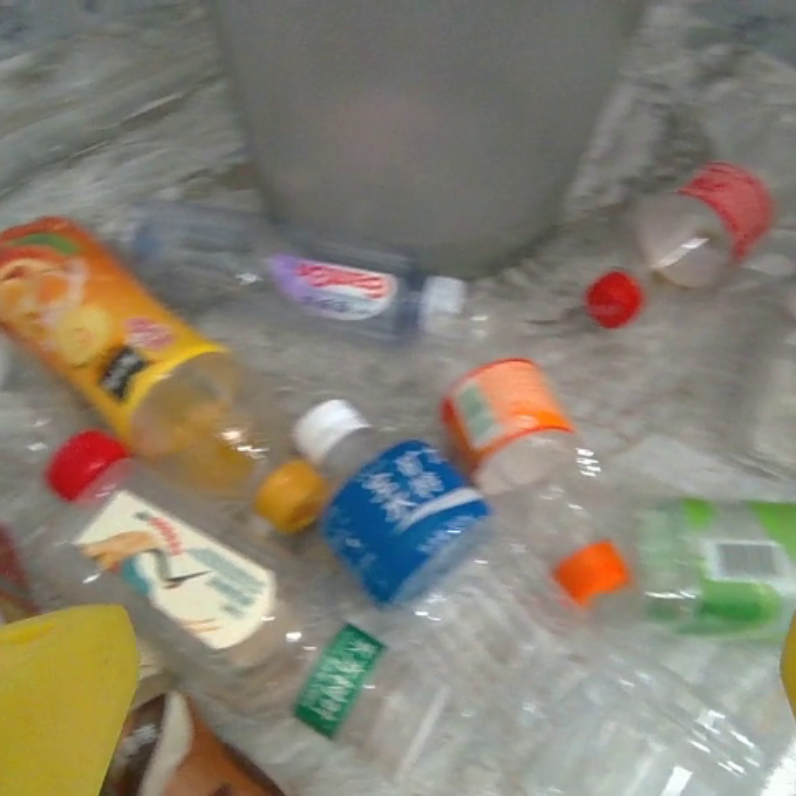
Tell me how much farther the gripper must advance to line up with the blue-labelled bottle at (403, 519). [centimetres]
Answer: 14.0
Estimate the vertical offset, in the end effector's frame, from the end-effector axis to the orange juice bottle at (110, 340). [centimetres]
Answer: 2.9 down
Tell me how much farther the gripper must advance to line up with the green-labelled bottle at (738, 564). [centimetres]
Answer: 14.1
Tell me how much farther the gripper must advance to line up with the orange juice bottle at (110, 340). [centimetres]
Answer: 20.1
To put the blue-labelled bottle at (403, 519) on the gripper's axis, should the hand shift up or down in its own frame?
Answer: down
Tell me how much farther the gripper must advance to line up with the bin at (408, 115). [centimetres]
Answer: 24.6
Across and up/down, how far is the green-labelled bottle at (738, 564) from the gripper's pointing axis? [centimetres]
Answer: 11.5 to the right, then 10.3 down
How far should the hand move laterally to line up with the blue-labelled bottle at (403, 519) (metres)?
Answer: 0.021 to the left
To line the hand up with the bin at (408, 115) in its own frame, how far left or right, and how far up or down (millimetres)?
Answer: 22 to the left, then 61 up
